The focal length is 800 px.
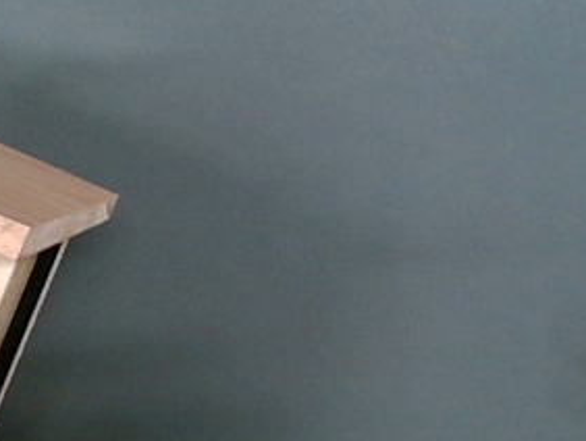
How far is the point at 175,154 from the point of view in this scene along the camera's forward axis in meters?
0.616

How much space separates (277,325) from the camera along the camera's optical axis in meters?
0.639

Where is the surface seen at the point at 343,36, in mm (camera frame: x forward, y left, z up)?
(600, -39, 139)

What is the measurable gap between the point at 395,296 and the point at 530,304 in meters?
0.108

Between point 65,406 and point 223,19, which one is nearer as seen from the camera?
point 223,19

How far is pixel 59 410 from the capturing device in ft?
2.142

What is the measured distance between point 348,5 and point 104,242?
261 millimetres

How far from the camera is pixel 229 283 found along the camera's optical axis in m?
0.634

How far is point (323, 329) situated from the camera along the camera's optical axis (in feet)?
2.099

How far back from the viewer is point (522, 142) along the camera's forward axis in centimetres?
61.3

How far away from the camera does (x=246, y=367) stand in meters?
0.646

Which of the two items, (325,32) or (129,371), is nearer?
(325,32)

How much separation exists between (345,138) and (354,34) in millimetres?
79

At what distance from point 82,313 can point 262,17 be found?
0.886 feet

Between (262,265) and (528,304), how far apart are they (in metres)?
0.214

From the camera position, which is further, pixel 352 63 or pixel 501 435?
pixel 501 435

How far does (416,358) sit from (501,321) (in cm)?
7.4

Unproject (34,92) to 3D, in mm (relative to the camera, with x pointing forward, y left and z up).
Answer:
(608, 196, 97)

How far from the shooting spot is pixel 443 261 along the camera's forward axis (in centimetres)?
63.0

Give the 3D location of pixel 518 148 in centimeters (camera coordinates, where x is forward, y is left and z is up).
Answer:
(61.4, -17.4, 5.6)

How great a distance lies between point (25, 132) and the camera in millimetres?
613
